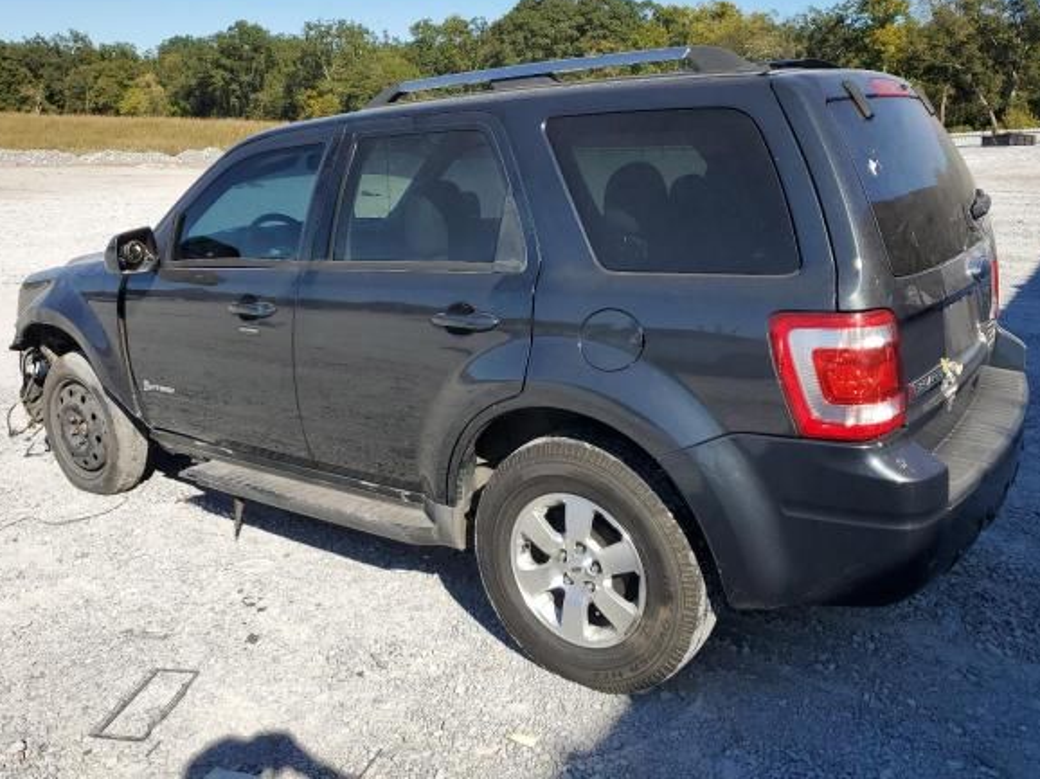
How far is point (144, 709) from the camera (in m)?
3.023
